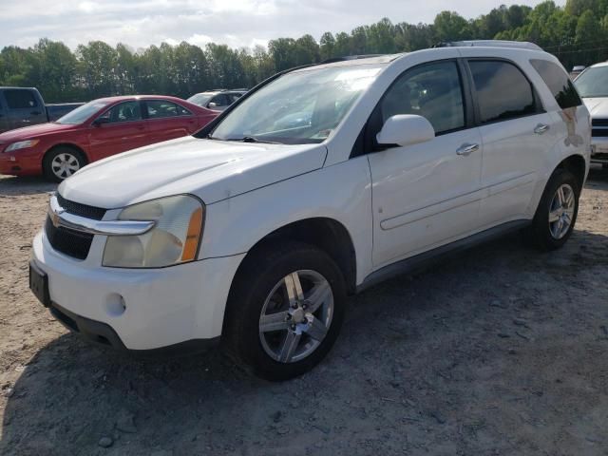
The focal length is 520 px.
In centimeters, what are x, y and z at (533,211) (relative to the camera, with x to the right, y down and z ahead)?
(190, -14, 428)

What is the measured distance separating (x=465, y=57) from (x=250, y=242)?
233 cm

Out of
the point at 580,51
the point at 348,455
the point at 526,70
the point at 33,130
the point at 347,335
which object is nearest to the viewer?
the point at 348,455

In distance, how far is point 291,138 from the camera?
3150 mm

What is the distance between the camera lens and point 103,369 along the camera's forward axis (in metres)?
3.04

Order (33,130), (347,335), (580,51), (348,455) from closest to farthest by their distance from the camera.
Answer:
(348,455), (347,335), (33,130), (580,51)

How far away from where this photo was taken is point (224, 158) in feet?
9.57

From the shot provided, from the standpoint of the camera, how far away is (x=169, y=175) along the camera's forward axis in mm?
2701

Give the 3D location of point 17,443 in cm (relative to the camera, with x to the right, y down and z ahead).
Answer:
(-136, 102, 244)

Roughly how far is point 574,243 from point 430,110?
237cm

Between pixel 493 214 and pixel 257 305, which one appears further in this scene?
pixel 493 214

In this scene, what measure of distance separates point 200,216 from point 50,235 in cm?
102

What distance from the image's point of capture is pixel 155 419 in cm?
260

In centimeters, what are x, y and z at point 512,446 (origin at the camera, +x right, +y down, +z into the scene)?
(93, 97, 229)

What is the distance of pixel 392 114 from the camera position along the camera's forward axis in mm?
3232

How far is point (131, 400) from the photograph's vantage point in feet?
9.04

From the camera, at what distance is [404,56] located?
3410 mm

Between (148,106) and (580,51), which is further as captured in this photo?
(580,51)

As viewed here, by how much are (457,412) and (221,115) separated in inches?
109

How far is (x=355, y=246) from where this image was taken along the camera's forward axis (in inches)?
118

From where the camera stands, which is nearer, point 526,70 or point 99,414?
point 99,414

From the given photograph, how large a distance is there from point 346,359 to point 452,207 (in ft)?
4.18

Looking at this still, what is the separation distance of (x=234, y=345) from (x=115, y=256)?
0.73 metres
